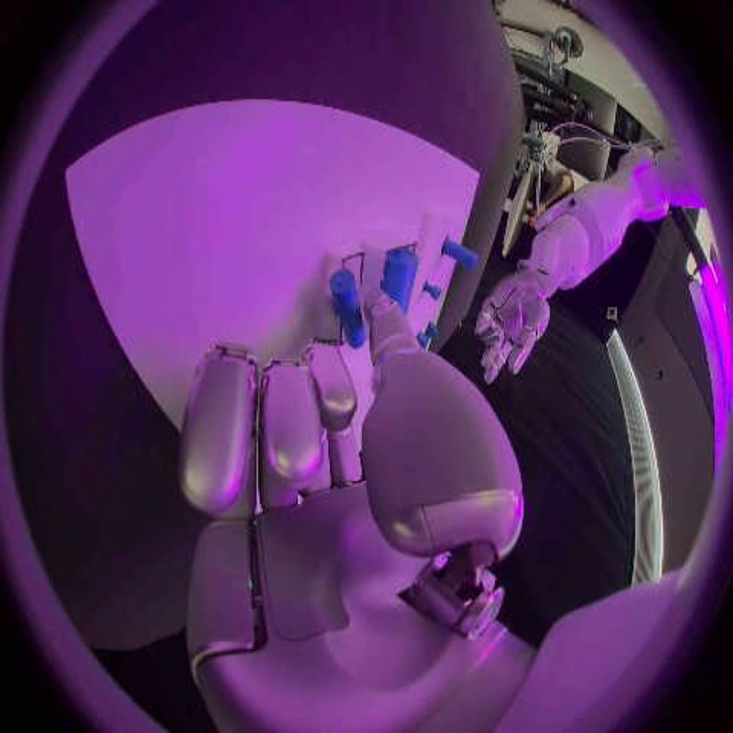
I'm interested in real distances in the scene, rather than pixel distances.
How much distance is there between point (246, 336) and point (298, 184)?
0.069 meters

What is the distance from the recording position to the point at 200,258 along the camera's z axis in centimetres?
6.6

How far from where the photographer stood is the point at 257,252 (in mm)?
85

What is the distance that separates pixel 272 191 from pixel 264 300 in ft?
0.146

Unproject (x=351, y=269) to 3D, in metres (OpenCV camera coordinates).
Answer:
(-0.006, -0.049, 0.124)

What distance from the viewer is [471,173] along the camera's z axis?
0.684 ft

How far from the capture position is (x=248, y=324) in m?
0.098

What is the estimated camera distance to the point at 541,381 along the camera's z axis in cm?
105.6

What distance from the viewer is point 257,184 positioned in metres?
0.069

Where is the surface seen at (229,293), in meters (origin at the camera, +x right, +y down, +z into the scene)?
(-0.062, -0.027, 0.083)

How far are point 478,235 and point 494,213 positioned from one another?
12.3 cm

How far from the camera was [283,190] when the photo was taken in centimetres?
7.9

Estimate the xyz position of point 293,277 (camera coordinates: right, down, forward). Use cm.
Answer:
(-3.8, -4.0, 10.7)

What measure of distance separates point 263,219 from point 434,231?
185mm

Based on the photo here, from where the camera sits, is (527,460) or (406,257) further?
(527,460)

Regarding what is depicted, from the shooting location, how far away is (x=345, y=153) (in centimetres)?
9.1

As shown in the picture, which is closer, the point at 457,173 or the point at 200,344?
the point at 200,344

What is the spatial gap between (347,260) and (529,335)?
1.043ft

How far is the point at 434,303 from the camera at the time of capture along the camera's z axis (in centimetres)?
30.2

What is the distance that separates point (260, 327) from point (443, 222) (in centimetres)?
21.8

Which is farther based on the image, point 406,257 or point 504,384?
point 504,384

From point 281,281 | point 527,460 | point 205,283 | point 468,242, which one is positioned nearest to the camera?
point 205,283

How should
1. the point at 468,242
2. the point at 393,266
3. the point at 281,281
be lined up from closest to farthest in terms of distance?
the point at 281,281 < the point at 393,266 < the point at 468,242
